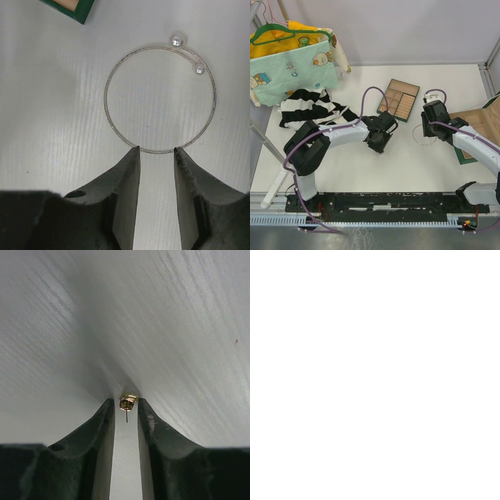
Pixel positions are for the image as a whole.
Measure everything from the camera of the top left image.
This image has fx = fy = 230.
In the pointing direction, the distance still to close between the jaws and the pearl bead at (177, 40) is 4in.
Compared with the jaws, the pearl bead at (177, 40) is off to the right.
